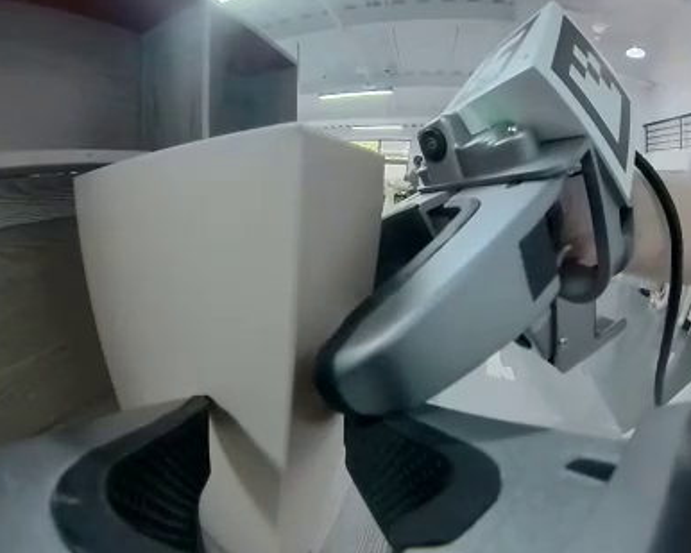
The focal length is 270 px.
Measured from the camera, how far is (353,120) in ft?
14.131

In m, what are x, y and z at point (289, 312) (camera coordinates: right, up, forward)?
(-0.014, -0.009, 0.065)

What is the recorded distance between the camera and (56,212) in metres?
0.191

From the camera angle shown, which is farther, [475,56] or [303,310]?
[475,56]

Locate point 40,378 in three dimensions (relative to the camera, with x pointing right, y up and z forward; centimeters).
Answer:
(-37.2, -14.2, 19.4)

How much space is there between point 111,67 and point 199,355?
0.422 metres

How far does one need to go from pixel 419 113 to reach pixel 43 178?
5.027 meters

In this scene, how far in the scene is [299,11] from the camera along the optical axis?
2133 millimetres

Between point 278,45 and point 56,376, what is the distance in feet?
2.073

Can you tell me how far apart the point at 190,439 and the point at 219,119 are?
555 millimetres

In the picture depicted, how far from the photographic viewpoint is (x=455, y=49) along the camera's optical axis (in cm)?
293.4

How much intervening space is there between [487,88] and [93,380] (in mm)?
515

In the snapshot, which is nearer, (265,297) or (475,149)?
(265,297)

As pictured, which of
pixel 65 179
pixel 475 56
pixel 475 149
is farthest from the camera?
pixel 475 56

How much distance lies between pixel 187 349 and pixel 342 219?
7.2cm

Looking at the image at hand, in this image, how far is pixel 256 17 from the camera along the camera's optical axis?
6.958 feet

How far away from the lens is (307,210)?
0.060m

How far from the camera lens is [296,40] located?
2638 mm

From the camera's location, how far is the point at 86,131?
213mm

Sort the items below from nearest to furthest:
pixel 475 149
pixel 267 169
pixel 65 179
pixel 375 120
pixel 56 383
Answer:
1. pixel 267 169
2. pixel 475 149
3. pixel 65 179
4. pixel 56 383
5. pixel 375 120

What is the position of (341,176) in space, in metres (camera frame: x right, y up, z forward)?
(0.000, 0.026, 0.068)

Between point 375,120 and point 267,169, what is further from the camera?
point 375,120

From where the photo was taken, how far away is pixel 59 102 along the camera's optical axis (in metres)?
0.167
